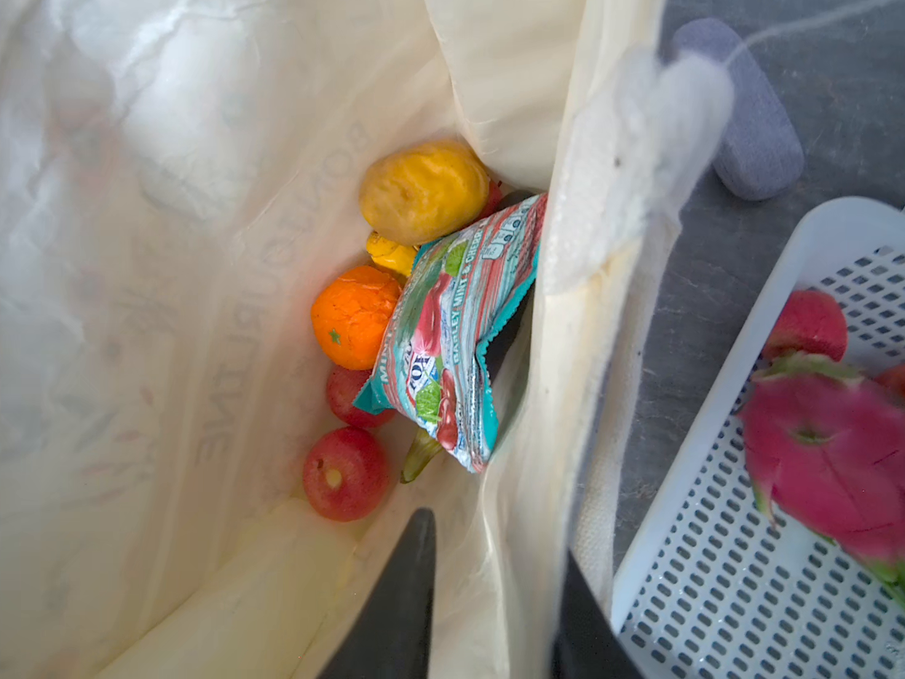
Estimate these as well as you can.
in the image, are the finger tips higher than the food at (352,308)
No.
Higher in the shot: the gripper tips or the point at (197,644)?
The gripper tips.
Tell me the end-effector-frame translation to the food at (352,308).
Left by 8.0 centimetres, down by 4.1 centimetres and forward by 17.8 centimetres.
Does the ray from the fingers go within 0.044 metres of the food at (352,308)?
No.
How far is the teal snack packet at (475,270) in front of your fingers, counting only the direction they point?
11.7 centimetres.
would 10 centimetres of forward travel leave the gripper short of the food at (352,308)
Yes.
